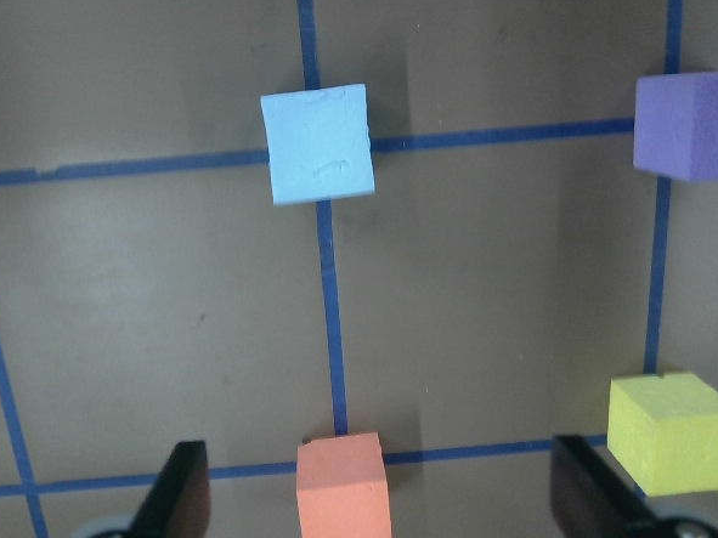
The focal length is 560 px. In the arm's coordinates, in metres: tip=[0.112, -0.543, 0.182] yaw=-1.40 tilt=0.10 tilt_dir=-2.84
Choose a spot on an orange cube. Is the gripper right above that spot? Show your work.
Orange cube: at (340, 471)
Going straight down, the gripper lands at: (349, 278)
Gap right in the image ≈ -0.007 m
Gap up in the image ≈ -0.131 m
Image right, in the arm's axes = (cos(yaw), sin(yaw)) = (cos(-1.40), sin(-1.40)) = (0.170, -0.985)
Image up, in the arm's axes = (-sin(yaw), cos(yaw)) = (0.985, 0.170)
Move = gap right · image right + gap up · image up = -0.007 · (0.170, -0.985) + (-0.131) · (0.985, 0.170) = (-0.130, -0.015) m
Goal = tip + move = (0.112, -0.543) + (-0.130, -0.015) = (-0.018, -0.558) m
Distance to move = √((-0.130)² + (-0.015)²) = 0.131 m
Lined up (within 0.02 m)? 0.131 ≥ 0.02, so no
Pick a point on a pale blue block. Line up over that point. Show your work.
Pale blue block: at (316, 128)
Going straight down, the gripper lands at: (349, 278)
Gap right in the image ≈ -0.019 m
Gap up in the image ≈ 0.095 m
Image right, in the arm's axes = (cos(yaw), sin(yaw)) = (cos(-1.40), sin(-1.40)) = (0.170, -0.985)
Image up, in the arm's axes = (-sin(yaw), cos(yaw)) = (0.985, 0.170)
Move = gap right · image right + gap up · image up = -0.019 · (0.170, -0.985) + 0.095 · (0.985, 0.170) = (0.090, 0.035) m
Goal = tip + move = (0.112, -0.543) + (0.090, 0.035) = (0.202, -0.508) m
Distance to move = √(0.090² + 0.035²) = 0.097 m
Lined up before moving (within 0.02 m)? 0.097 ≥ 0.02, so no
